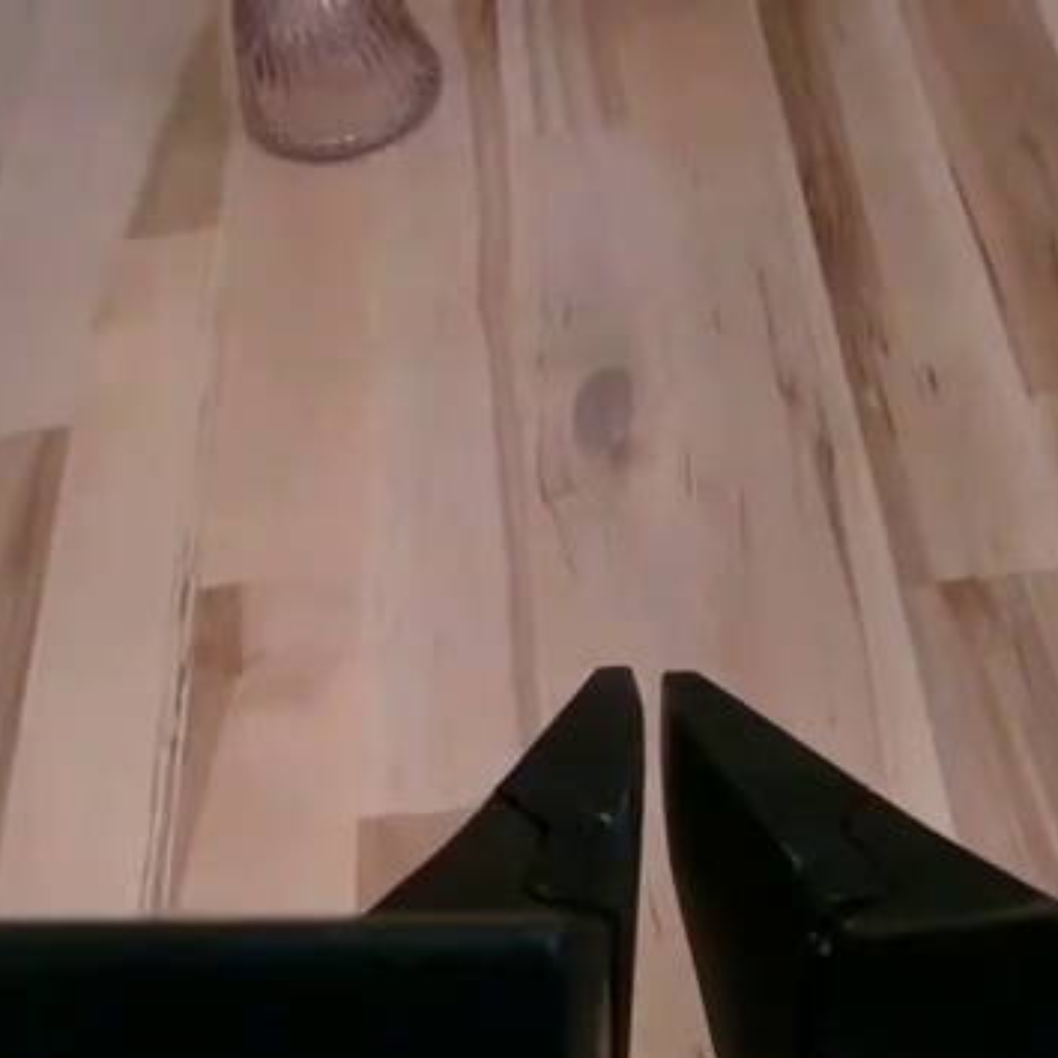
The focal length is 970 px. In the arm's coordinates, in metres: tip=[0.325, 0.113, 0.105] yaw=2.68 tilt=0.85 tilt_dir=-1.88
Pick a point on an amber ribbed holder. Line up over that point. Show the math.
Amber ribbed holder: at (336, 61)
Where the gripper would land: (714, 876)
Gap right in the picture ≈ -0.101 m
Gap up in the picture ≈ 0.240 m
Picture right, in the arm's axes = (cos(yaw), sin(yaw)) = (cos(2.68), sin(2.68)) = (-0.895, 0.445)
Picture up, in the arm's axes = (-sin(yaw), cos(yaw)) = (-0.445, -0.895)
Move = gap right · picture right + gap up · picture up = -0.101 · (-0.895, 0.445) + 0.240 · (-0.445, -0.895) = (-0.016, -0.260) m
New position = tip + move = (0.325, 0.113) + (-0.016, -0.260) = (0.309, -0.147) m
Length of the move = √((-0.016)² + (-0.260)²) = 0.260 m
Already lined up (within 0.02 m)? 0.260 ≥ 0.02, so no
